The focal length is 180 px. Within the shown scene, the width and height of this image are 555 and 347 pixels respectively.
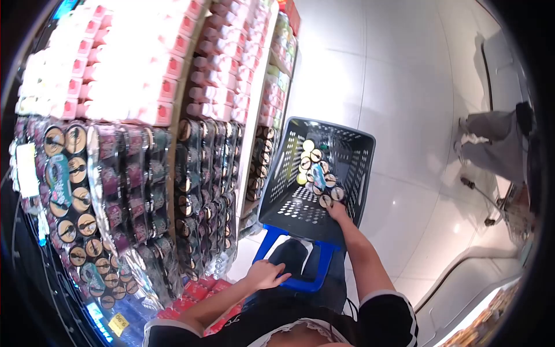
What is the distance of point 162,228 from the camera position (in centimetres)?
40.6

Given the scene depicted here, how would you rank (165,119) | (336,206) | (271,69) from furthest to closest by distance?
(271,69) > (336,206) > (165,119)

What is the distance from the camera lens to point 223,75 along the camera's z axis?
54.5 centimetres

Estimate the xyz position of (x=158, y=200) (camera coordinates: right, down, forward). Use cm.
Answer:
(-27.9, 7.3, 38.2)

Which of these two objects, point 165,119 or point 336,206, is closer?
point 165,119

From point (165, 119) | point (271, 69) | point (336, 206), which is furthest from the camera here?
point (271, 69)

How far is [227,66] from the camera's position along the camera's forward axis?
536mm

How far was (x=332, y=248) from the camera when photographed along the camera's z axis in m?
0.564

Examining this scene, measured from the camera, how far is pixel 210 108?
0.521 metres

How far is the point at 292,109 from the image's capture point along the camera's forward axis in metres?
1.177

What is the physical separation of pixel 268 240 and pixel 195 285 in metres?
1.442

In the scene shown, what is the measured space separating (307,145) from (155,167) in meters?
0.803

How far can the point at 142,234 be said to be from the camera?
0.343m

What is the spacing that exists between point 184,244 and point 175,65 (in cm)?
55.6

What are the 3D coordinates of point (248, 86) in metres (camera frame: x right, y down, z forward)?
(-0.090, -0.356, 0.679)

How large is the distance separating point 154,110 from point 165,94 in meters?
0.048

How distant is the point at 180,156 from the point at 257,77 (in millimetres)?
487

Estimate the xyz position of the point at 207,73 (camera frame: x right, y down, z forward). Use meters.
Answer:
(-0.205, -0.324, 0.497)

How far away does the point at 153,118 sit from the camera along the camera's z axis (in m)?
0.322

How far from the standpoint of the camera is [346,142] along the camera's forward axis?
1009 mm

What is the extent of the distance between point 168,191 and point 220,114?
308 mm

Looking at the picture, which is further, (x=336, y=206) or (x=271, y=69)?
(x=271, y=69)
